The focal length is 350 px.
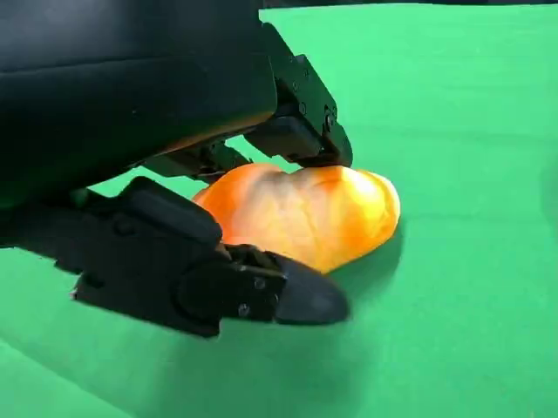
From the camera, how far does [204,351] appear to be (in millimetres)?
150

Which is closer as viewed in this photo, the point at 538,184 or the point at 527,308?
the point at 527,308

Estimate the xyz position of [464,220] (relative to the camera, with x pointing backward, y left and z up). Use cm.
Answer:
(-17.5, -9.2, -0.5)

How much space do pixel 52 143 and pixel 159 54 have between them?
25 millimetres

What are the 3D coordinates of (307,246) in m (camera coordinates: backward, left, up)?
(-0.139, -0.009, -0.015)

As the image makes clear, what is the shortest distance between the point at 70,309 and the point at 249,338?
4.03 inches

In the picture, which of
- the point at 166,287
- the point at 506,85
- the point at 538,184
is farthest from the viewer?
the point at 506,85

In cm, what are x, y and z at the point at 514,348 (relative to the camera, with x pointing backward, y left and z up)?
(-12.8, -8.7, -5.3)

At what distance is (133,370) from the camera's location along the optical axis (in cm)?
14.9

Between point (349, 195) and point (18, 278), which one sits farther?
point (18, 278)

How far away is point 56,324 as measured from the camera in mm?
175

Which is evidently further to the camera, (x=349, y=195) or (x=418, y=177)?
(x=418, y=177)

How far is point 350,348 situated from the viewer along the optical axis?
0.14 metres

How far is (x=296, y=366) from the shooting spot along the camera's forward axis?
13.8 cm

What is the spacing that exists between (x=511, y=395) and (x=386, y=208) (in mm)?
81

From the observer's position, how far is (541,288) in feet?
0.47

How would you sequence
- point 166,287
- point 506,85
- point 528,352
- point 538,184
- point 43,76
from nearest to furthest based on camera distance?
point 43,76, point 166,287, point 528,352, point 538,184, point 506,85

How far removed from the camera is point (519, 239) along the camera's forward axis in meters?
0.16

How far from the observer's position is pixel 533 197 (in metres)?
0.18

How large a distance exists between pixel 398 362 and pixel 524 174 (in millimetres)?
133

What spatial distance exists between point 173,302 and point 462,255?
0.444 ft

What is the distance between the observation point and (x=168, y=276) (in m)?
0.08

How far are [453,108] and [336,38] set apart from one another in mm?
193
